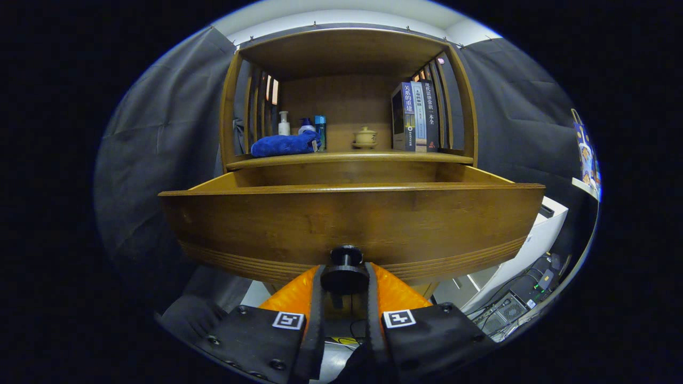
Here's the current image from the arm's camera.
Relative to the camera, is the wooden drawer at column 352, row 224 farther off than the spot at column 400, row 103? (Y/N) N
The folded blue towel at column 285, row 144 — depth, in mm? Roughly 405 millimetres.
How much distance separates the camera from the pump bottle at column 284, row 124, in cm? Looks like 56.5 centimetres.
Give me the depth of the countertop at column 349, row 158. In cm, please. It's roughly 30.6 centimetres from the lens.
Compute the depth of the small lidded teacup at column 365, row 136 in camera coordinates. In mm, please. Its depth is about 538 millimetres.
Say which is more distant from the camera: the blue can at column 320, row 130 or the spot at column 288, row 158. Probably the blue can at column 320, row 130.
